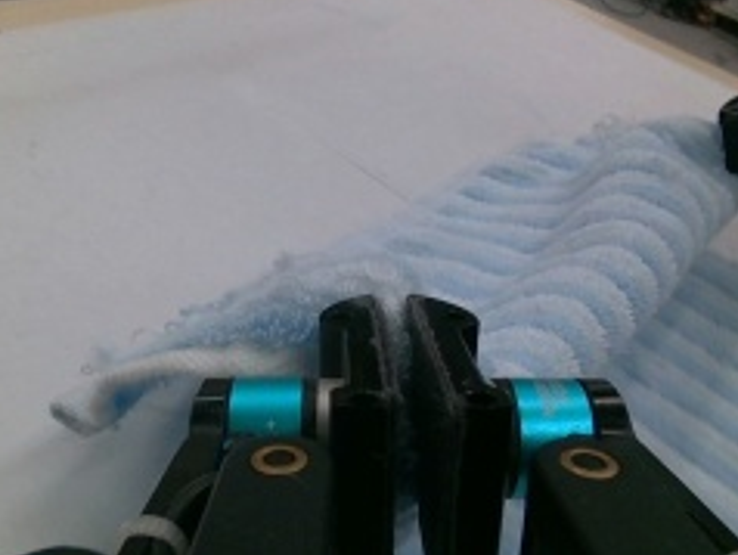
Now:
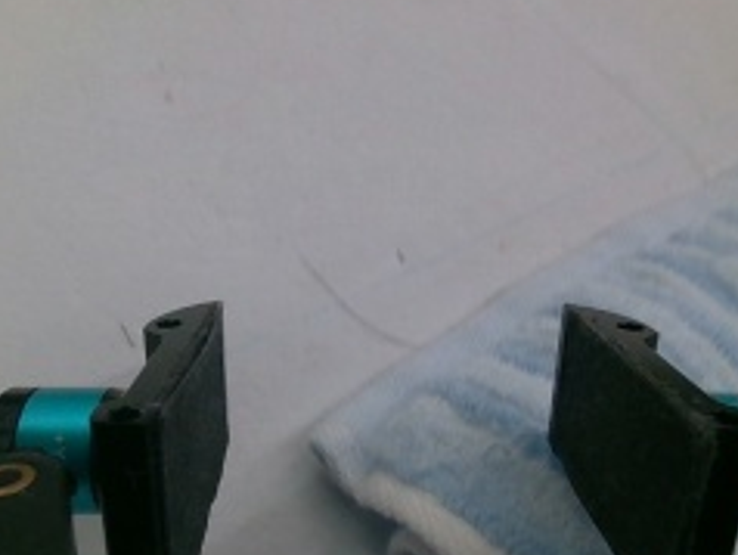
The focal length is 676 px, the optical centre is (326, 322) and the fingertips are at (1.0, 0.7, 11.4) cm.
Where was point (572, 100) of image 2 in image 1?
[331, 196]
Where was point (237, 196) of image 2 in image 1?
[34, 319]
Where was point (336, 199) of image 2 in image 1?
[121, 308]
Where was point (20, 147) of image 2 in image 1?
out of view
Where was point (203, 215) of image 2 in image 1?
[3, 339]
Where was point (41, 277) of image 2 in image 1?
out of view
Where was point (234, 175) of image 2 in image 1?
[32, 303]
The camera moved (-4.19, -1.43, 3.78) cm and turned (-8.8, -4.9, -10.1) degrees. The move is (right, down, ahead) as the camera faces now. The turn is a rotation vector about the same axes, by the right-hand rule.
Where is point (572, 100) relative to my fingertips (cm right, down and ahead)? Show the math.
Match in image 1: (331, 196)
Lens distortion: small
Corrected for the turn = (331, 196) rotated by (8.8, 4.9, 10.1) degrees = (423, 92)
Shift in x = 423 - 572 = -149 px
Pixels from centre = 423 - 326 = 97 px
Depth = (focal length · move right - pixels from centre · move ahead) / shift = (676 · (-4.19) - 97 · 3.78) / (-149) = (-2832.44 - 366.66) / (-149) = -3199.1 / (-149) = 21.5 cm
Right of the camera = (x - centre x) · depth / focal length = (572 - 326) · 21.5 / 676 = 7.8 cm
Down from the camera = (y - centre y) · depth / focal length = (100 - 322) · 21.5 / 676 = -7.1 cm
From the fingertips = (right, down, depth) - fingertips = (7.8, -7.1, 21.5) - (1.0, 0.7, 11.4) = (6.8, -7.8, 10.1) cm
Between the fingers? no
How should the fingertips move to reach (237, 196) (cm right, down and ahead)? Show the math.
Match in image 1: (34, 319)
Lens distortion: small
Corrected for the turn = (34, 319) rotated by (8.8, 4.9, 10.1) degrees = (110, 171)
Shift in x = 110 - 237 = -127 px
Pixels from centre = 110 - 326 = -216 px
Depth = (focal length · move right - pixels from centre · move ahead) / shift = (676 · (-4.19) - (-216) · 3.78) / (-127) = (-2832.44 - (-816.48)) / (-127) = -2015.96 / (-127) = 15.9 cm
Right of the camera = (x - centre x) · depth / focal length = (237 - 326) · 15.9 / 676 = -2.1 cm
Down from the camera = (y - centre y) · depth / focal length = (196 - 322) · 15.9 / 676 = -3.0 cm
From the fingertips = (right, down, depth) - fingertips = (-2.1, -3.0, 15.9) - (1.0, 0.7, 11.4) = (-3.1, -3.7, 4.5) cm
Between the fingers? no
